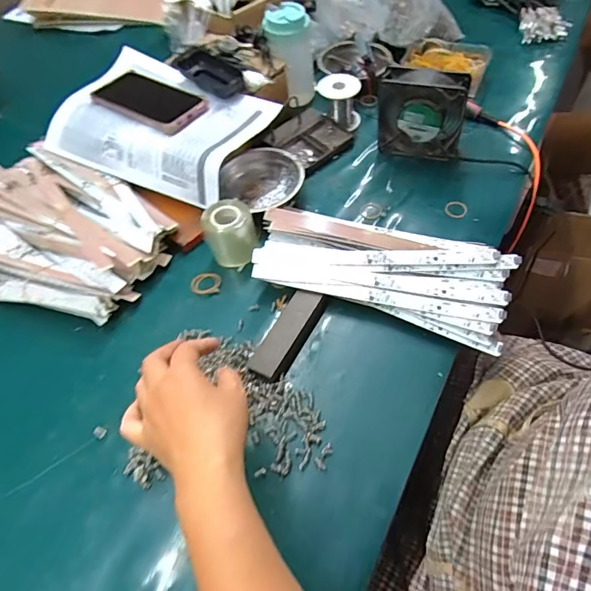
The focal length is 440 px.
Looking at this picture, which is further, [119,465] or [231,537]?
[119,465]

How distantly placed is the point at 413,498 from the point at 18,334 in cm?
50.1

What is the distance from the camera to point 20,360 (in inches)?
20.96

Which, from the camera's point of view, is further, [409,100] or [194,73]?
[194,73]

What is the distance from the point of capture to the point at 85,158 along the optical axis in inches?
25.68

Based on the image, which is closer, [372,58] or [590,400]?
[590,400]

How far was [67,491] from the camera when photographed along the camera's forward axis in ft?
1.436

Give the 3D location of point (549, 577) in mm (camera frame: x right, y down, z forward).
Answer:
(136, 150, 223)

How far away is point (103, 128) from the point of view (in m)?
0.640

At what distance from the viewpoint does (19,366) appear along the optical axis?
1.733 feet

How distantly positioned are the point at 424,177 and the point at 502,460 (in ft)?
1.357

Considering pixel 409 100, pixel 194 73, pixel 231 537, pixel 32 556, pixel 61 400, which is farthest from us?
pixel 194 73

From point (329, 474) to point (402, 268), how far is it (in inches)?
9.36

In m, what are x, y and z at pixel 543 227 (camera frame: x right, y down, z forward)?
(0.537, -0.147, 0.896)

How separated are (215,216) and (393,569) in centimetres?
44.5

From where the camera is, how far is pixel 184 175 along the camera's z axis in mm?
584

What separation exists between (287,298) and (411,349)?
16.0cm

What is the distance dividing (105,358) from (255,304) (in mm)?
179

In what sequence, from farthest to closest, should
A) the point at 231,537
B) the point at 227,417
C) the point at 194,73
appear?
the point at 194,73 > the point at 227,417 > the point at 231,537

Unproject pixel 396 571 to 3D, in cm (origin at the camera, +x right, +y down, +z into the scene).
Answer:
(10.6, 28.6, 44.7)

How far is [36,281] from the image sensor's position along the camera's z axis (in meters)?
0.546

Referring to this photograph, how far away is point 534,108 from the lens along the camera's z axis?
0.704m

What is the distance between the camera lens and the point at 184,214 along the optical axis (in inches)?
24.17
